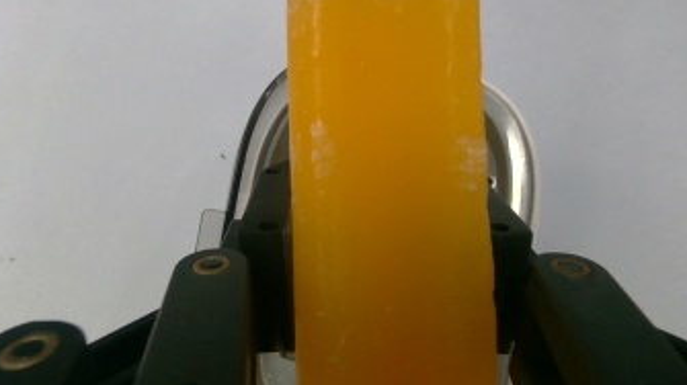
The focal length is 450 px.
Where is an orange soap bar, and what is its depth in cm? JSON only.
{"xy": [394, 316], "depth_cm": 7.5}
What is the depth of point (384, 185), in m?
0.076
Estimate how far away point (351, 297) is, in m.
0.075
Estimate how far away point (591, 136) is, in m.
0.175
